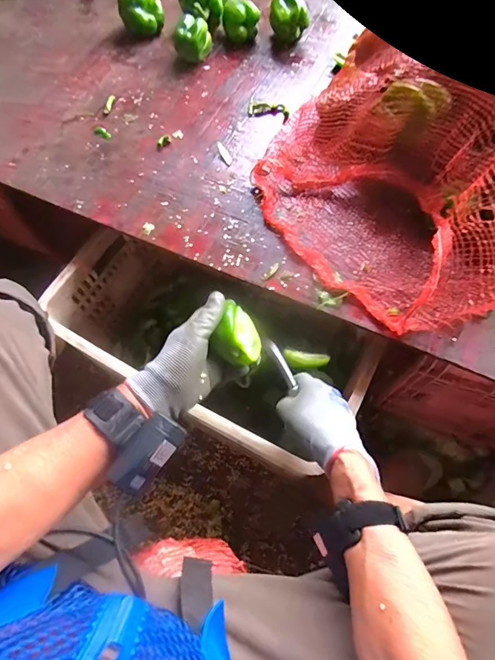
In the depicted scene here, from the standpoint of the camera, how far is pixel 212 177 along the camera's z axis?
637 millimetres

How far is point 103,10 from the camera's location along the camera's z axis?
0.85 m

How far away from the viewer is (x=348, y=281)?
0.54 metres

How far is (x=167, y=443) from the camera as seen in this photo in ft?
1.13

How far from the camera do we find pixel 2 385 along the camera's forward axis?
1.505 feet

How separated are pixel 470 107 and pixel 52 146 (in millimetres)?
640

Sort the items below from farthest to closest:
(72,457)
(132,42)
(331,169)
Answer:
(132,42), (331,169), (72,457)

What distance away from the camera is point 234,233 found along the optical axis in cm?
59.1

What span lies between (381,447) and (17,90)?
94.5 centimetres

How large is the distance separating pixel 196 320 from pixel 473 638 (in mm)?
381

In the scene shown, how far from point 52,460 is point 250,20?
32.80 inches

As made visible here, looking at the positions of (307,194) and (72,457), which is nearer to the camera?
(72,457)

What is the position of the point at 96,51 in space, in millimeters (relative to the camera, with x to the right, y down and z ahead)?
(-310, -571, 792)

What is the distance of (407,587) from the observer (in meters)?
0.31

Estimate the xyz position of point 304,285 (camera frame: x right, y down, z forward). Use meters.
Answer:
(0.080, -0.063, 0.545)

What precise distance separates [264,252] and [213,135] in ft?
0.86

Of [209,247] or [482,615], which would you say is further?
[209,247]

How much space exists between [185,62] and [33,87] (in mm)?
293

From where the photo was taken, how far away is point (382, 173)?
0.56 m

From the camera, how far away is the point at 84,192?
0.63 m

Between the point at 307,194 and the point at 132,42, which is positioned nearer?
the point at 307,194

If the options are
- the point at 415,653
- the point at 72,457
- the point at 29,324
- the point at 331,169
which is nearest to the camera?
the point at 415,653

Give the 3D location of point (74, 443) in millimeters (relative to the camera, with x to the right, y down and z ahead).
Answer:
(-150, 98, 344)
